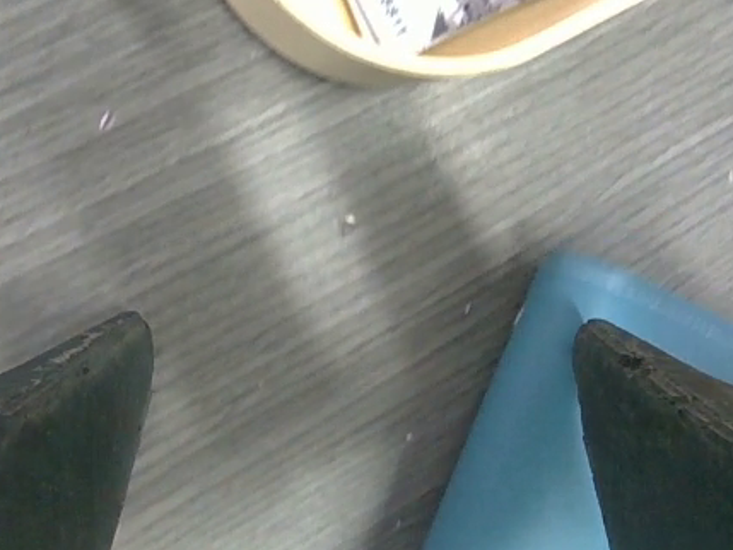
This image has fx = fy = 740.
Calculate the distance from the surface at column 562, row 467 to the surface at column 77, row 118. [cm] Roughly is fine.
12 centimetres
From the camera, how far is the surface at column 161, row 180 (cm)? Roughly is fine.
15 centimetres
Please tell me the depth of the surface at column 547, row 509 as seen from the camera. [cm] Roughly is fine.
16 centimetres
